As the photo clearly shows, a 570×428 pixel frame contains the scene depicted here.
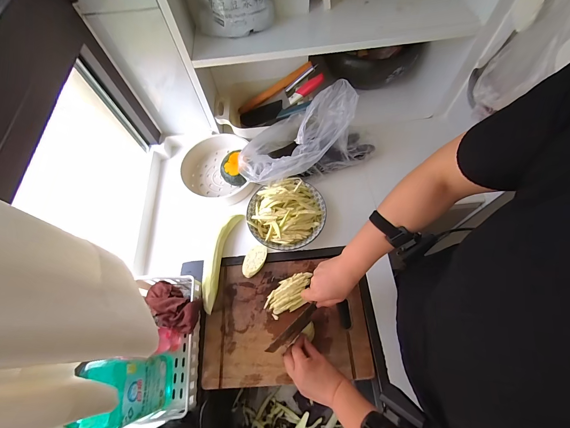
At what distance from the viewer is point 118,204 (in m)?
0.793

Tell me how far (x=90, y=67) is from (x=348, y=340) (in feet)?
2.656

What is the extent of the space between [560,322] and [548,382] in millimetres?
92

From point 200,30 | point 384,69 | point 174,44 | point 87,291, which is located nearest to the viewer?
point 87,291

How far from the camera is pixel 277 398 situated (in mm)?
694

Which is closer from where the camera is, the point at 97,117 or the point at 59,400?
the point at 59,400

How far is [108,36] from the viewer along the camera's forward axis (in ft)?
1.821

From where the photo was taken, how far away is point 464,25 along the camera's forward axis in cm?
60.9

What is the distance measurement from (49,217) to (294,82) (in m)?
0.774

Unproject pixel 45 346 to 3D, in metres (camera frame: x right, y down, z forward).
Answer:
(-0.202, 0.112, 0.221)

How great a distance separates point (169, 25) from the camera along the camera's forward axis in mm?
533

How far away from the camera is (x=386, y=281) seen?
1.947 feet

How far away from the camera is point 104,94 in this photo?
618 mm

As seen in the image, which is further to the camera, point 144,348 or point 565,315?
point 565,315

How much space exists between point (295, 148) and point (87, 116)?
1.850 ft

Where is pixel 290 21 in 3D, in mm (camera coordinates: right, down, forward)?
(13, -489, 660)

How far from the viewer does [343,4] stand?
66.5 cm

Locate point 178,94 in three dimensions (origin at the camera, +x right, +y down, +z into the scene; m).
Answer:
(-0.287, -0.322, 0.703)

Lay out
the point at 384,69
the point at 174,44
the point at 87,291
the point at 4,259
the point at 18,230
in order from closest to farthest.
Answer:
the point at 4,259
the point at 18,230
the point at 87,291
the point at 174,44
the point at 384,69

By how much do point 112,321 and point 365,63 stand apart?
2.886ft

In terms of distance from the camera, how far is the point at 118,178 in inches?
30.90

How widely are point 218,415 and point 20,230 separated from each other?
0.671 metres
